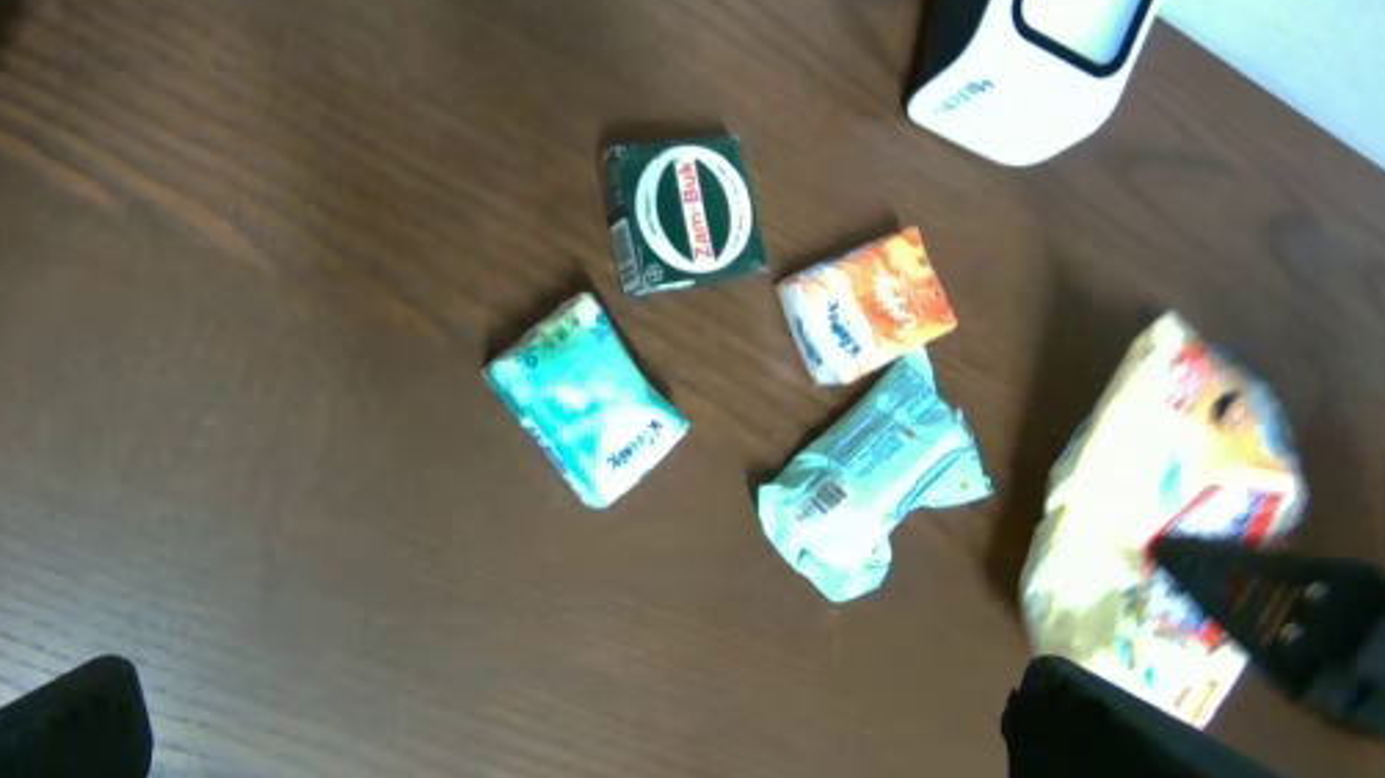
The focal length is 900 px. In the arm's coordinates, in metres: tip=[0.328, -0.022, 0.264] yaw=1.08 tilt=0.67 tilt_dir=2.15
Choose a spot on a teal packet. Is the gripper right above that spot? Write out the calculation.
Teal packet: pixel (572, 387)
Spot straight below the gripper: (313, 554)
Offset right in the picture ≈ 0.093 m
Offset up in the picture ≈ 0.067 m
Picture right, in the arm's axes = (cos(yaw), sin(yaw)) = (cos(1.08), sin(1.08)) = (0.471, 0.882)
Picture up, in the arm's axes = (-sin(yaw), cos(yaw)) = (-0.882, 0.471)
Move = offset right × picture right + offset up × picture up = 0.093 × (0.471, 0.882) + 0.067 × (-0.882, 0.471) = (-0.015, 0.114) m
Target = tip + move = (0.328, -0.022) + (-0.015, 0.114) = (0.313, 0.092) m
Length of the move = √((-0.015)² + 0.114²) = 0.115 m
Lined up (within 0.02 m)? 0.115 ≥ 0.02, so no
